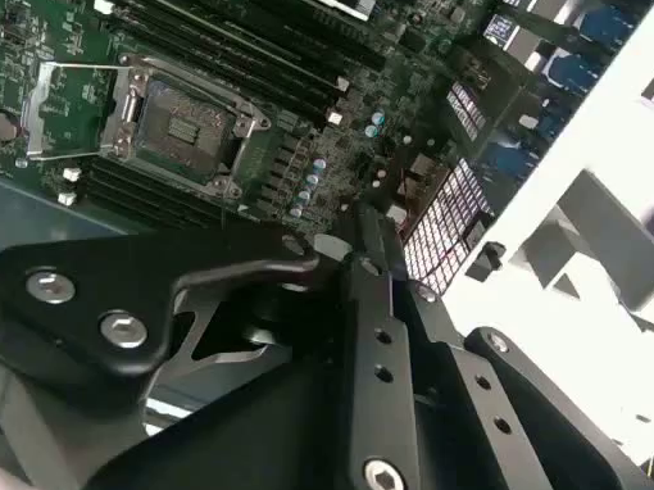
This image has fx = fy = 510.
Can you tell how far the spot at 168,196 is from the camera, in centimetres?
37.0 centimetres.

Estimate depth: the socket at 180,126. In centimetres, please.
Its depth is about 34.3 centimetres.

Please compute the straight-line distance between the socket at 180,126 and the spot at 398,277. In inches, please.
I'd say 10.2 inches.

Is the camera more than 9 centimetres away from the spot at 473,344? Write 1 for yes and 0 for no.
1

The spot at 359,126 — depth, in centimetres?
It's 34.0 centimetres away.

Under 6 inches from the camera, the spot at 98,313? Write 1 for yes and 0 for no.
1

